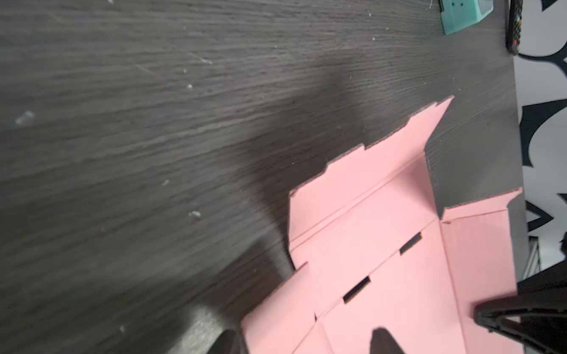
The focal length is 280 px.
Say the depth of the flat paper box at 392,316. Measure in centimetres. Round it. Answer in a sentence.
The z-distance from the camera to the flat paper box at 392,316 is 17 cm.
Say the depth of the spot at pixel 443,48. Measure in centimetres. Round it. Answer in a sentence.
The z-distance from the camera to the spot at pixel 443,48 is 26 cm.
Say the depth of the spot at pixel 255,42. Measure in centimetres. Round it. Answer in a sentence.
The z-distance from the camera to the spot at pixel 255,42 is 13 cm.
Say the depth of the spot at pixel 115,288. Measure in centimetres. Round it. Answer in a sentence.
The z-distance from the camera to the spot at pixel 115,288 is 9 cm.
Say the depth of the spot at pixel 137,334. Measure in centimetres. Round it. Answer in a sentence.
The z-distance from the camera to the spot at pixel 137,334 is 10 cm.
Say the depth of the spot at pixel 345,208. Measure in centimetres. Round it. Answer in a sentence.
The z-distance from the camera to the spot at pixel 345,208 is 15 cm.
